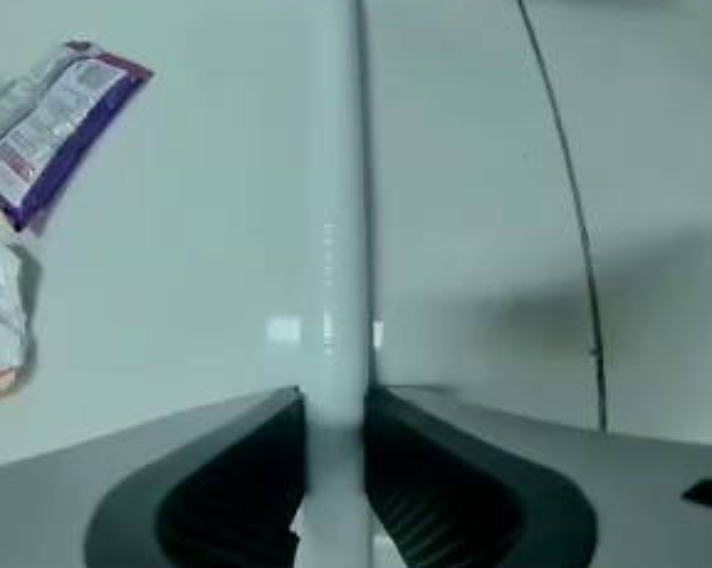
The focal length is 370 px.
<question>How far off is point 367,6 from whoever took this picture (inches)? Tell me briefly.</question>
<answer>It's 5.5 inches away.</answer>
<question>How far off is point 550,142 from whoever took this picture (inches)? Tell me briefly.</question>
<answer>It's 4.7 inches away.</answer>
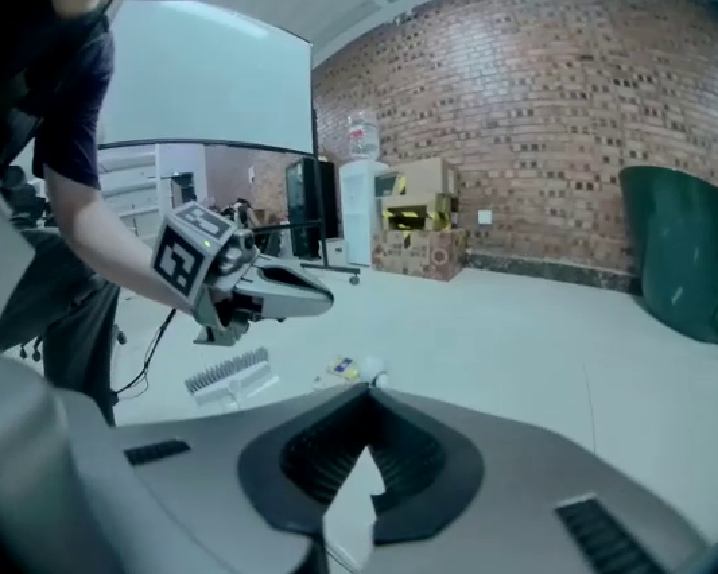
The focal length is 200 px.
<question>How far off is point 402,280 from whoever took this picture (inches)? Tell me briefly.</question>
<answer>It's 48.5 inches away.</answer>
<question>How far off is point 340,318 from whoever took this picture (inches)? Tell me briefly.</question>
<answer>It's 32.6 inches away.</answer>
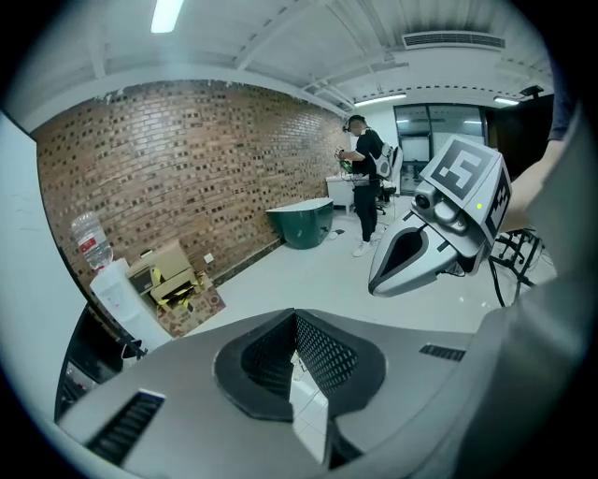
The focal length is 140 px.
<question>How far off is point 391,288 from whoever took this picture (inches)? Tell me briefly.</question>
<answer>It's 5.0 inches away.</answer>
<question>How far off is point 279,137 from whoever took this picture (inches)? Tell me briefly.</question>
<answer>It's 74.9 inches away.</answer>
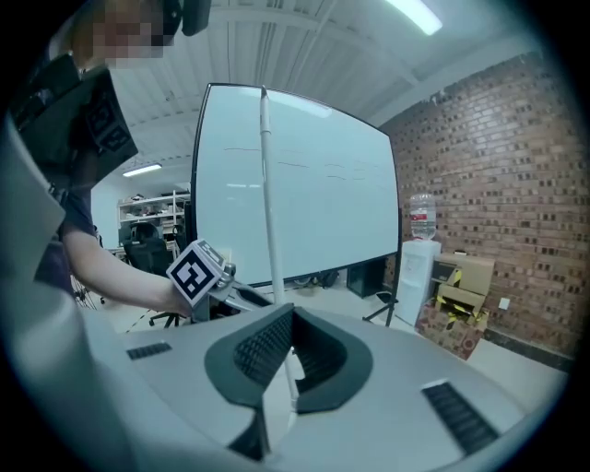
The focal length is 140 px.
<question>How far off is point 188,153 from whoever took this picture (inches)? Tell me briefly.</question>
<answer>It's 108.6 inches away.</answer>
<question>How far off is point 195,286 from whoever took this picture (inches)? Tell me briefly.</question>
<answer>It's 6.2 inches away.</answer>
